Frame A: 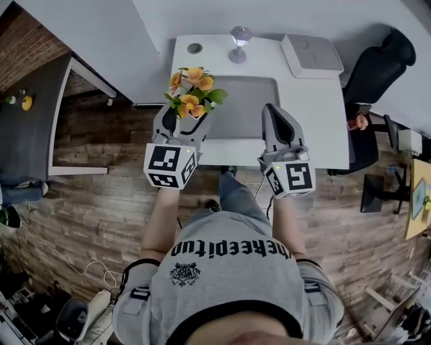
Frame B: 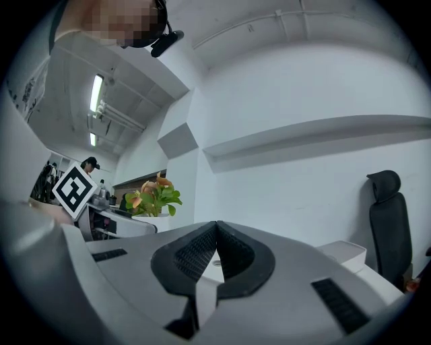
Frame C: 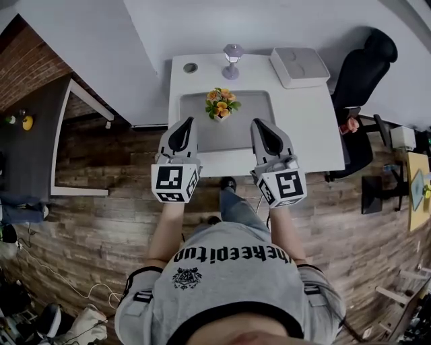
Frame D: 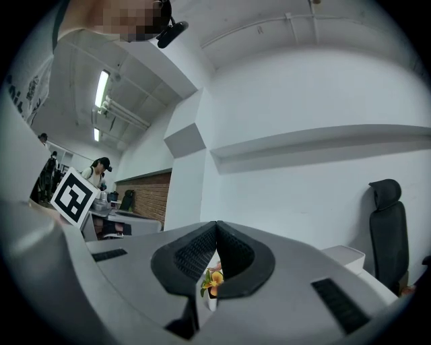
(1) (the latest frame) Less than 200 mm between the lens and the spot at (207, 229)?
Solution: yes
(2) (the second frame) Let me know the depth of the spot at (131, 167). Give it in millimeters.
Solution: 1948
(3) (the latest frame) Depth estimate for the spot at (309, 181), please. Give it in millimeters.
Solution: 491
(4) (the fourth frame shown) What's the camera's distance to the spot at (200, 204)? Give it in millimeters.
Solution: 623
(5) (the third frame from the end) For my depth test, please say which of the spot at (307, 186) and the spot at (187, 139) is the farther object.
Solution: spot at (187, 139)
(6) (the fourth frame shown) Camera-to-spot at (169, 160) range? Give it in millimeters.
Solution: 1113
